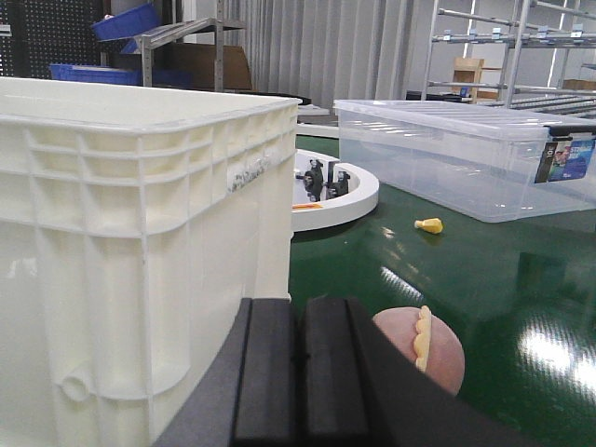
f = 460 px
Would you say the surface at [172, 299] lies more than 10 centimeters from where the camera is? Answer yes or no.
yes
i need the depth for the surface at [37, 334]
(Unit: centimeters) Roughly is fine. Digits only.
25
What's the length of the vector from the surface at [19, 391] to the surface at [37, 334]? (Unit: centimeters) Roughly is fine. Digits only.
4
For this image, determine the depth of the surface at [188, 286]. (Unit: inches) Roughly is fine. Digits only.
10
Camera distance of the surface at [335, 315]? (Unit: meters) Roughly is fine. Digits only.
0.10
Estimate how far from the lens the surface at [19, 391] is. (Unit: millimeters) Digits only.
260
